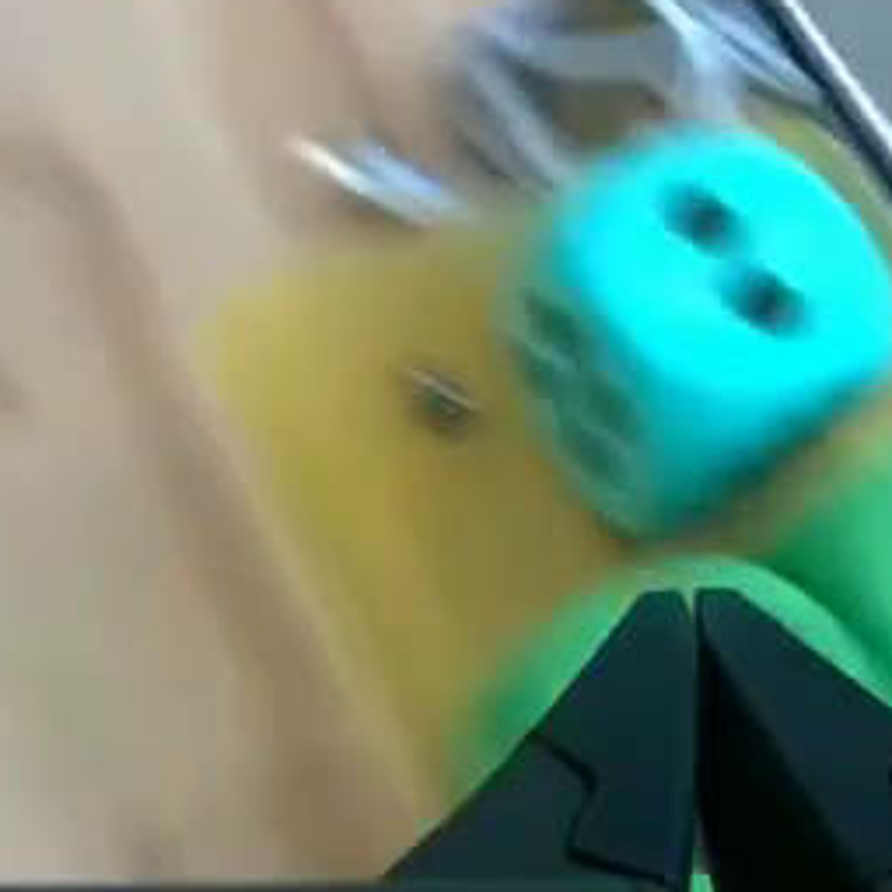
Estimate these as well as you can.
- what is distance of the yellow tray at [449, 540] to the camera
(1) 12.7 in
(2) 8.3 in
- 1
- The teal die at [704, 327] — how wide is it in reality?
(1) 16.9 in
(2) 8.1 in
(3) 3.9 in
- 3
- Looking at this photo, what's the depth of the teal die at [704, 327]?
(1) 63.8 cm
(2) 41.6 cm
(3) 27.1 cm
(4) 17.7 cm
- 3
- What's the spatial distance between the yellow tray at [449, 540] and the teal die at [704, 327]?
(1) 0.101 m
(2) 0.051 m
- 1
